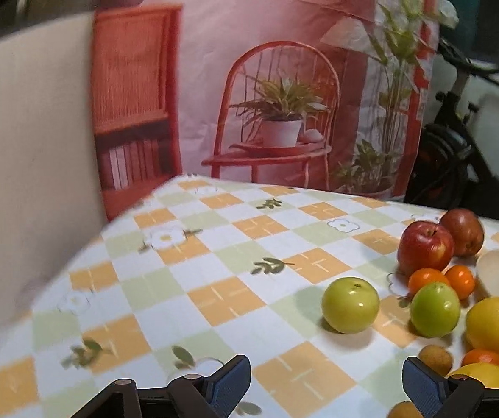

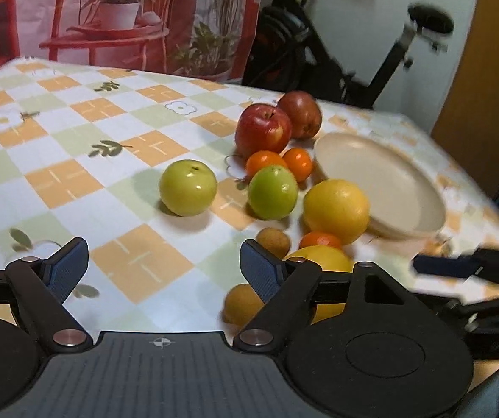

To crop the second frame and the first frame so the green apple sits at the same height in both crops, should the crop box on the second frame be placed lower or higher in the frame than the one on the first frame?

Higher.

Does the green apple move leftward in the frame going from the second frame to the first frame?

No.

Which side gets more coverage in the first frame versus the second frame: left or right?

Left.

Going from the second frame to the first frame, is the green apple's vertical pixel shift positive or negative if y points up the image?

Negative.

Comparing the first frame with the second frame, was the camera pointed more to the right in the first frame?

No.

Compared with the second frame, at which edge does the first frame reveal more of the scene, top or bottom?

Top.

